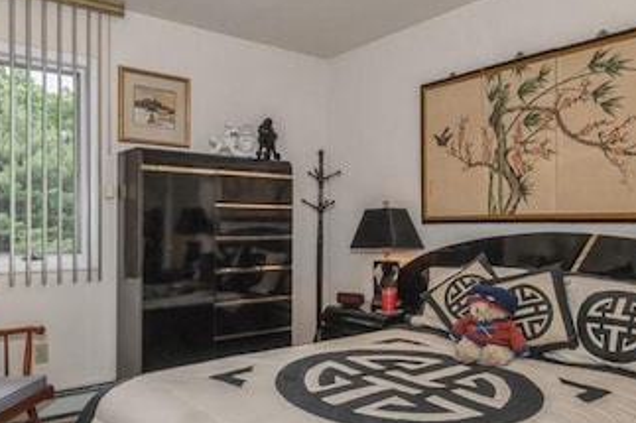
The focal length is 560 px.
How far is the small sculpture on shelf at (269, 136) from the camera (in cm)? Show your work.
Endpoints: (268, 117), (268, 160)
Real span ≈ 33.6 cm
Span in pixels = 160 − 117 = 43 px
Distance = focal length × real span ÷ span in pixels = 560 × 33.6 ÷ 43 = 437.6 cm
